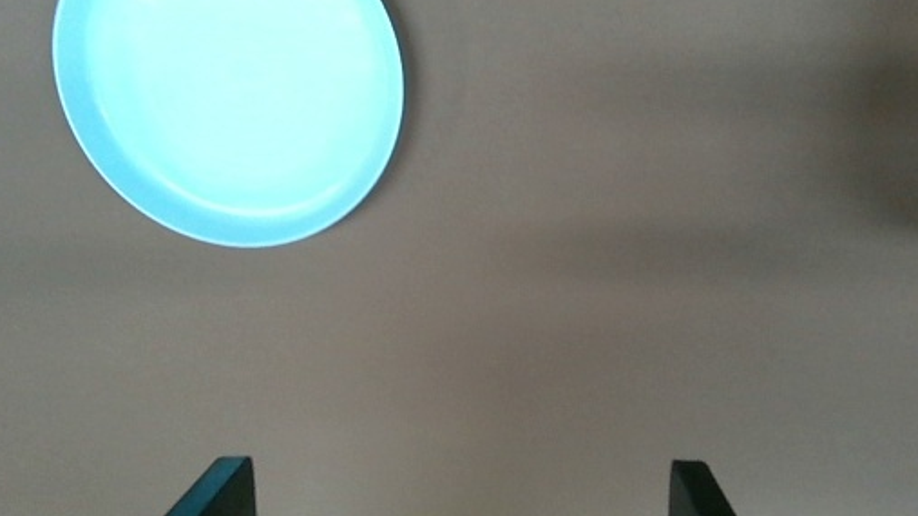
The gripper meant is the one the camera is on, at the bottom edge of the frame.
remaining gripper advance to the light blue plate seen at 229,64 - 23.0 centimeters.
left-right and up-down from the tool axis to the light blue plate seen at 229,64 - Left: 14.1 centimeters; up: 13.5 centimeters.
